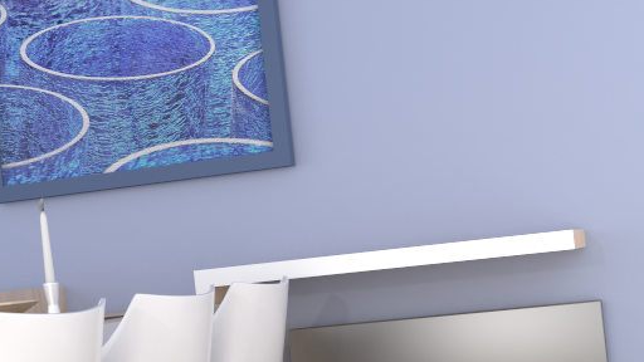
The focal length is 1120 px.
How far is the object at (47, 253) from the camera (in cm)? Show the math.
Edges: (43, 198), (53, 313)
True size ≈ 30.3 cm
Apparent size = √((53 − 43)² + (313 − 198)²) = 115 px
Depth = focal length × true size / apparent size = 1120 × 30.3 / 115 = 295.1 cm
